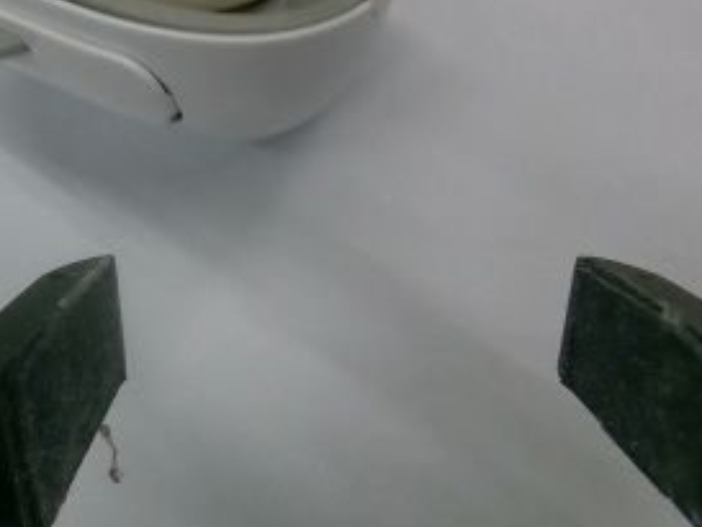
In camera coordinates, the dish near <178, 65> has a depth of 10 cm.
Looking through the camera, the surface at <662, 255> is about 14 cm away.
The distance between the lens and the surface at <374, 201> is 15 cm.
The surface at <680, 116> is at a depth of 15 cm.
